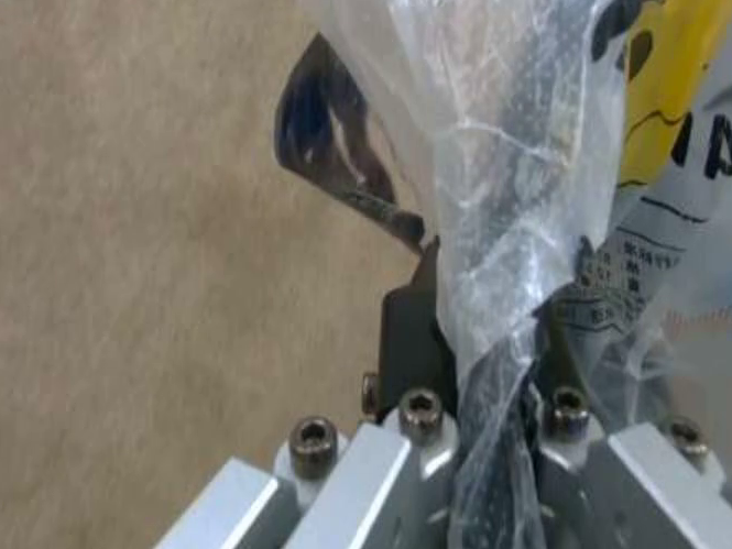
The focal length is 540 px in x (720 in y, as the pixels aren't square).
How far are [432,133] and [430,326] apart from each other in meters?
0.035

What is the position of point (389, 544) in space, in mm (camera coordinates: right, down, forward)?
(4, 31, 82)

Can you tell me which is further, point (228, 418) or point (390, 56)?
point (228, 418)

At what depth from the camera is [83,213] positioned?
0.456 metres

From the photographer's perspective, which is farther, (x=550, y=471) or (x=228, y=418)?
(x=228, y=418)

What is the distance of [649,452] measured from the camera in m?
0.081

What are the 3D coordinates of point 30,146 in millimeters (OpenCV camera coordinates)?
(-277, -79, 465)

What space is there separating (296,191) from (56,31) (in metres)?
0.238

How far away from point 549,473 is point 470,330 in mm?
24

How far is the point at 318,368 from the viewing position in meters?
0.453

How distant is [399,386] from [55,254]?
1.377 feet

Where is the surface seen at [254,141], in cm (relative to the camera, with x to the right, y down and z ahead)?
(-10.1, -9.2, 50.3)

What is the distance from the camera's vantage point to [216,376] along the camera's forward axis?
17.21 inches

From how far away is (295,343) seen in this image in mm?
456

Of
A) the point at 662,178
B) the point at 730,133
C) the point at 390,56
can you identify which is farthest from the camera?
the point at 662,178

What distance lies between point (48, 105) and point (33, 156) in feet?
0.127

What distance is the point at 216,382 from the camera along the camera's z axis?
0.436 m

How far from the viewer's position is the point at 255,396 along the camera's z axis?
0.438 m

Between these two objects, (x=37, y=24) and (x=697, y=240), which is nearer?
(x=697, y=240)

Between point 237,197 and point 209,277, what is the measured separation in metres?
0.061

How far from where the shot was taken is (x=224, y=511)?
0.080 metres

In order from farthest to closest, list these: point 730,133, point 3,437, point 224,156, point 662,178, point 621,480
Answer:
point 224,156 → point 3,437 → point 662,178 → point 730,133 → point 621,480

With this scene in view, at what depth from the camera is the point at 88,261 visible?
446mm
